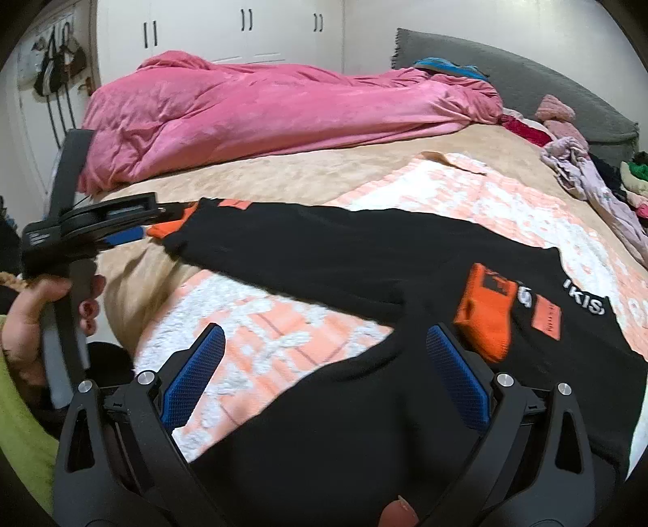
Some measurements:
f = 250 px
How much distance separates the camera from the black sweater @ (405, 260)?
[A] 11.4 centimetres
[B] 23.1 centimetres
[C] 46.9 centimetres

[B] 23.1 centimetres

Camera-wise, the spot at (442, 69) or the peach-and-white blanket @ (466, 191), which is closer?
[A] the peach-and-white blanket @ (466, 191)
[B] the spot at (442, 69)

[A] the peach-and-white blanket @ (466, 191)

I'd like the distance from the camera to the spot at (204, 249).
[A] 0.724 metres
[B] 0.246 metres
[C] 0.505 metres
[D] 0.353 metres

[B] 0.246 metres

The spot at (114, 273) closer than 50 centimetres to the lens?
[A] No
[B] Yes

[B] Yes

